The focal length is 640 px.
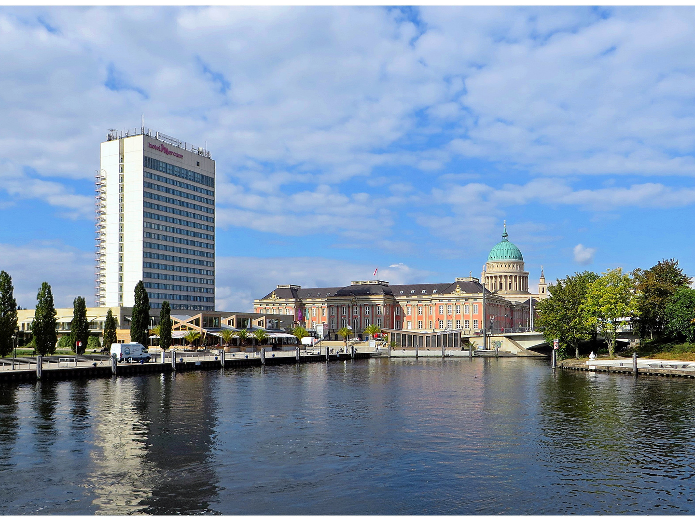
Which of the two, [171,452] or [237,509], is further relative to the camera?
[171,452]

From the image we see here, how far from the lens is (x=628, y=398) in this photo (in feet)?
191

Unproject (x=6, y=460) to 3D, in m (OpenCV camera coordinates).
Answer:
(-17.44, 10.27, 33.28)

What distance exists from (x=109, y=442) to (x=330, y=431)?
13.5 meters

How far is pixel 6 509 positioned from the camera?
25737 millimetres

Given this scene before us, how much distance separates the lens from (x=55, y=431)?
4150 cm

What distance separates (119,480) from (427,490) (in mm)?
14020

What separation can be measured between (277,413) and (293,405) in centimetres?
480

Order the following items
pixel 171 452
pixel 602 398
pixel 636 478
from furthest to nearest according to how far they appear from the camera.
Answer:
pixel 602 398
pixel 171 452
pixel 636 478

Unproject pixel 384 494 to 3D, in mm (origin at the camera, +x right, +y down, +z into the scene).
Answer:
(1607, 10021, 27373)

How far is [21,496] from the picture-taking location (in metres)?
27.3

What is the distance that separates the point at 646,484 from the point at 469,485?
798 cm

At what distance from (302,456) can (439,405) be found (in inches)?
911

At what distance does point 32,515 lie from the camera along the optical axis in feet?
81.1

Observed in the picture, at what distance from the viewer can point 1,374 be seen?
229 ft

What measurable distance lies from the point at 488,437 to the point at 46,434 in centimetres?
2753

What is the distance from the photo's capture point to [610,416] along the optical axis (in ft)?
157

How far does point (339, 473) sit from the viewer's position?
3069 cm

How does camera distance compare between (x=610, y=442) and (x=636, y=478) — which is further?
(x=610, y=442)

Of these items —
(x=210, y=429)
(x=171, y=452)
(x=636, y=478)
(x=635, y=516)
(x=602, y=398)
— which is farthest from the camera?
(x=602, y=398)

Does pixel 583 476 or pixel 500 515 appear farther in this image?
pixel 583 476

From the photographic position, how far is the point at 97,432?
1619 inches

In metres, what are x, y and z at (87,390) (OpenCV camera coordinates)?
(-26.45, 13.19, 65.90)
